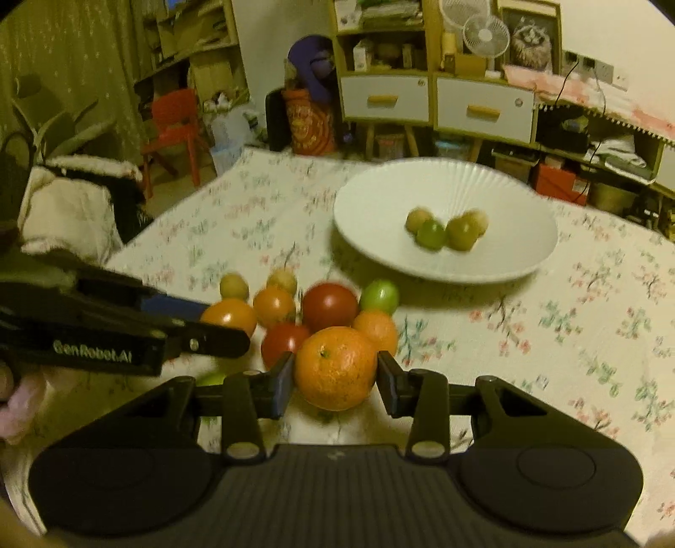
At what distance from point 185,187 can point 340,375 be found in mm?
1588

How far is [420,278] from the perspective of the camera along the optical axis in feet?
0.836

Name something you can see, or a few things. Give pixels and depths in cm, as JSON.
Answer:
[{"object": "mandarin", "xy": [336, 368], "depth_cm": 13.2}]

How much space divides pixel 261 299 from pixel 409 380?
154 millimetres

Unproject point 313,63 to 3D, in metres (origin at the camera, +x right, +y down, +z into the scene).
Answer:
(-0.092, -0.966, 1.107)

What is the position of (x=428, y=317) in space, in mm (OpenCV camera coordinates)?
(69, 22, 224)

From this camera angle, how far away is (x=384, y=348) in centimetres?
18.5

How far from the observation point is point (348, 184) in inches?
12.04

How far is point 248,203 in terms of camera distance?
397 mm

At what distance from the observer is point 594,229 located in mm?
272

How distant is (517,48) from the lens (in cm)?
81.7

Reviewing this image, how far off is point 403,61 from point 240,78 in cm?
110.2

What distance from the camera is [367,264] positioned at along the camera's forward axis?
278 millimetres

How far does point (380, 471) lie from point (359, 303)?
0.603 ft

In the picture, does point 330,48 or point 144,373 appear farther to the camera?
point 330,48

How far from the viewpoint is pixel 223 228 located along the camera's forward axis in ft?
1.183

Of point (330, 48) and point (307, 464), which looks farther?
point (330, 48)

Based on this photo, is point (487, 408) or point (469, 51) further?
point (469, 51)
